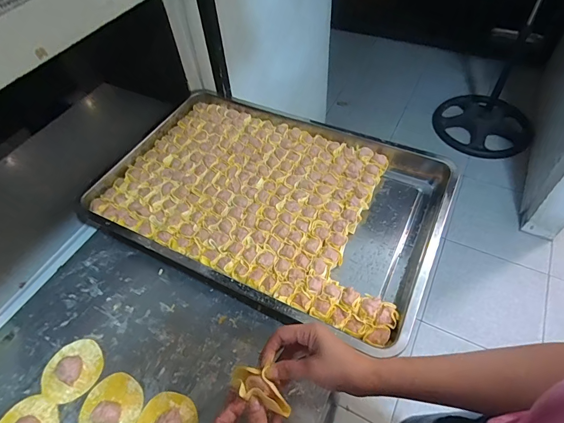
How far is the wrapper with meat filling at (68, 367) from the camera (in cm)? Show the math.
Endpoints: (97, 343), (45, 396)
Real size: about 10.4 cm
Apparent size = sqrt((97 - 45)^2 + (396 - 343)^2) = 74 px
Focal length: about 360 px
Depth = focal length * real size / apparent size = 360 * 10.4 / 74 = 50.6 cm
